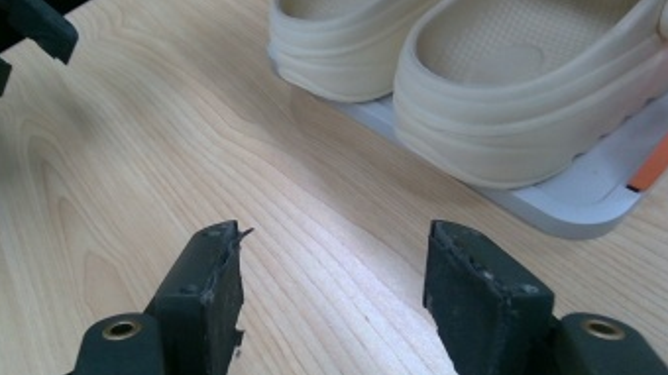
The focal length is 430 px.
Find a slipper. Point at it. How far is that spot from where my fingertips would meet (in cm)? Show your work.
Where the fingertips would meet: pixel (333, 256), depth ≈ 11.2 cm
Slipper: pixel (490, 48), depth ≈ 20.1 cm
Forward = object depth - fingertip depth = 20.1 - 11.2 = 8.9 cm
Right of the fingertips ≈ 8.1 cm
Down from the fingertips ≈ -9.3 cm
Straight-line distance = √(forward² + right² + down²) = √(8.9² + 8.1² + (-9.3)²) = 15.2 cm
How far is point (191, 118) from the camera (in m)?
0.297
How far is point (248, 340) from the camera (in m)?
0.197
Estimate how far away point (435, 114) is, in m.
0.170
